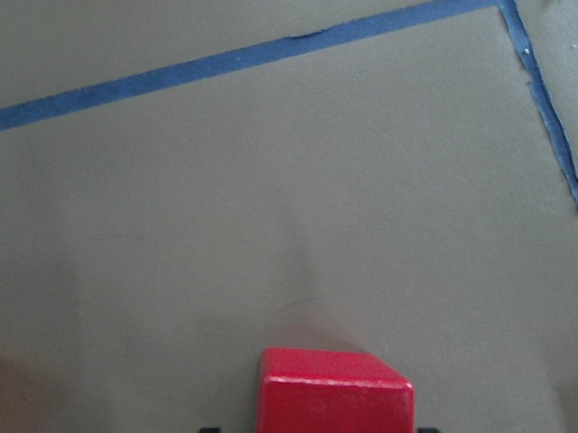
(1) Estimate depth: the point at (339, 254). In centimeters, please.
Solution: 18.8 cm
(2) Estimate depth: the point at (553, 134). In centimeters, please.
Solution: 20.2 cm
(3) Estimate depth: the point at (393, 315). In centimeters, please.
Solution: 18.6 cm
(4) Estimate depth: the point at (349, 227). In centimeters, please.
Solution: 19.0 cm
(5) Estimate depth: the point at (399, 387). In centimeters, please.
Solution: 13.8 cm
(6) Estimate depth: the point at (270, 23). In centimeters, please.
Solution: 20.0 cm
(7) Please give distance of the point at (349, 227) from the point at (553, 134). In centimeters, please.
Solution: 11.1 cm
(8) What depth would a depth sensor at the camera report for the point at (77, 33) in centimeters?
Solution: 19.2 cm
